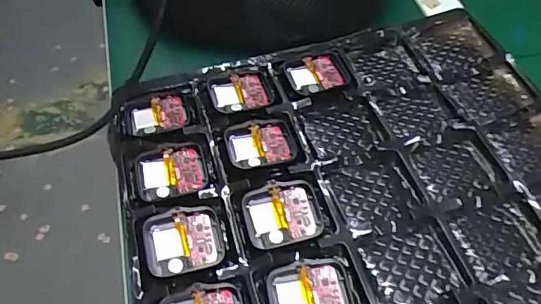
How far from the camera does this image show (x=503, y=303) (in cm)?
23.9

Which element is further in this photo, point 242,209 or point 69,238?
point 69,238

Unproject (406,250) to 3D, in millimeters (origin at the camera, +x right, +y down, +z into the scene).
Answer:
(75, 55, 256)

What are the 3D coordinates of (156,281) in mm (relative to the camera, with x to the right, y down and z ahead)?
(-60, 68, 243)

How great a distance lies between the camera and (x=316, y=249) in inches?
9.84

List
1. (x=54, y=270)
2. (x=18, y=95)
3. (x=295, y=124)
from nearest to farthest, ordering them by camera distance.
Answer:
(x=295, y=124) < (x=54, y=270) < (x=18, y=95)

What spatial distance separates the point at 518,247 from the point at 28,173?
1.120 metres

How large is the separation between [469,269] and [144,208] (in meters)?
0.182

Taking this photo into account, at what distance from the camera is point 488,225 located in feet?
0.876

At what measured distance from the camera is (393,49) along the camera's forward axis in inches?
13.70

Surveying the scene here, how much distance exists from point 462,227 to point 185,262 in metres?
0.157

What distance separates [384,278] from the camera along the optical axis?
9.69 inches

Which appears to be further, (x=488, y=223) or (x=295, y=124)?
(x=295, y=124)

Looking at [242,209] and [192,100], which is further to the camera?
[192,100]

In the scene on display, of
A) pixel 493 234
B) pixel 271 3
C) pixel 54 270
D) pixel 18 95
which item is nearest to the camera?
pixel 493 234

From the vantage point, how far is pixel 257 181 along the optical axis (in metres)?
0.271

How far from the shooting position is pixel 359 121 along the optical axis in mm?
307

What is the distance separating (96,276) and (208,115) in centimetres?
80.1

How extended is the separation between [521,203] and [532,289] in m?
0.050

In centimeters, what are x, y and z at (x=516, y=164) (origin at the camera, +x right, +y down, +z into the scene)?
(15.0, 0.7, 28.3)

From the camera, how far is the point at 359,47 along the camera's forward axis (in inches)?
13.52

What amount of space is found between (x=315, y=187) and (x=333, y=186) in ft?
0.048

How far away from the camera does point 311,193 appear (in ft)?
0.873
